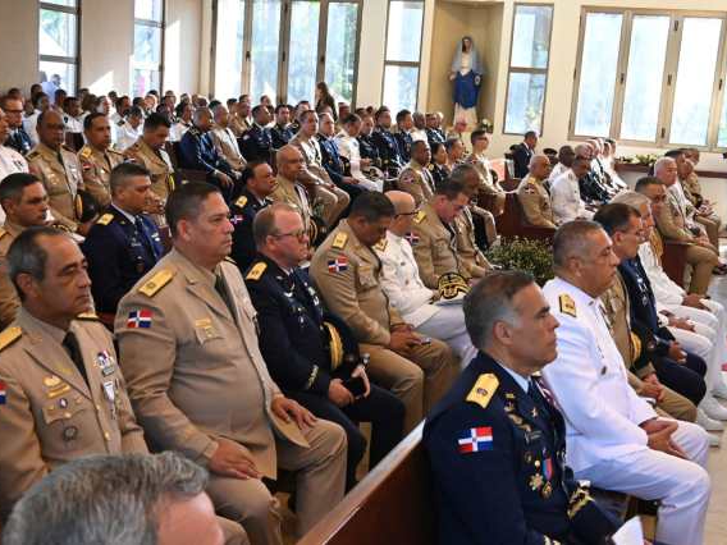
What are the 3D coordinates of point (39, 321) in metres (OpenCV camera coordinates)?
(-0.82, 0.12, 2.29)

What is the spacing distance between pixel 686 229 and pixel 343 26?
8940 mm

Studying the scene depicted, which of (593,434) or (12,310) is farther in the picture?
(12,310)

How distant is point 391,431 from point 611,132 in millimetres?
11635

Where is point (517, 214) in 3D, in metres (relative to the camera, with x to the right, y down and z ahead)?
(1.35, -0.51, 7.91)

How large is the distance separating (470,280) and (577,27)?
9.83m

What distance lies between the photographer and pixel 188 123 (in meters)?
11.7

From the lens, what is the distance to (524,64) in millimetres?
14310

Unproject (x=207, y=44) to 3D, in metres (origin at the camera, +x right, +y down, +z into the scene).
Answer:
(-2.79, -4.09, 16.19)

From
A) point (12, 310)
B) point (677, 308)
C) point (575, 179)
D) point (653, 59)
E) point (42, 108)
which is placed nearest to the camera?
point (12, 310)

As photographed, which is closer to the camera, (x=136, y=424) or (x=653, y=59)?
(x=136, y=424)

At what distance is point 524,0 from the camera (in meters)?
14.0

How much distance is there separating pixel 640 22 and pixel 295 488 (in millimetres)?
12536

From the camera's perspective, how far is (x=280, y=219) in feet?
10.8

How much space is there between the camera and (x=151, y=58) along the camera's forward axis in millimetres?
15174

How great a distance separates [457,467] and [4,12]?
11837mm

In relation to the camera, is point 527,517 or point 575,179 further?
point 575,179

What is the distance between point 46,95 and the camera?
36.8 ft

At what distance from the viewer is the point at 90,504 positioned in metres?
0.90

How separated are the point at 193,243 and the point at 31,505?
199 cm

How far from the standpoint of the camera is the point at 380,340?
3.93 m

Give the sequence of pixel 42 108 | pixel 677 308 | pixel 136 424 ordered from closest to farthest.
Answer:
pixel 136 424 < pixel 677 308 < pixel 42 108

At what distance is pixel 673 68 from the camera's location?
45.0ft
